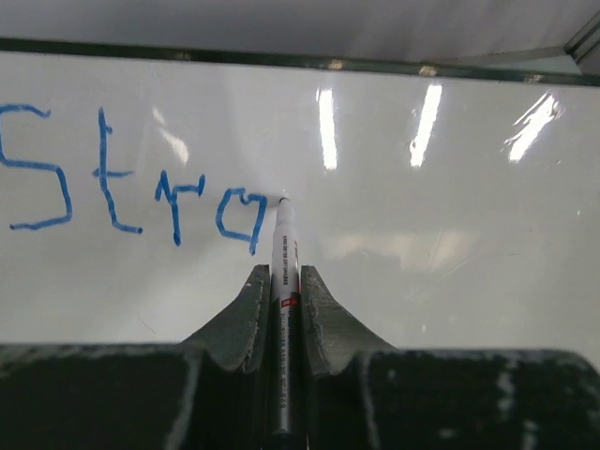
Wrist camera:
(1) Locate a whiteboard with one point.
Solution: (456, 235)
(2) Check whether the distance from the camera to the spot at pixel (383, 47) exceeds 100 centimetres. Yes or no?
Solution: no
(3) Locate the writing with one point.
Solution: (113, 172)
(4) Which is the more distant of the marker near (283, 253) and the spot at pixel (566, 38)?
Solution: The spot at pixel (566, 38) is deeper.
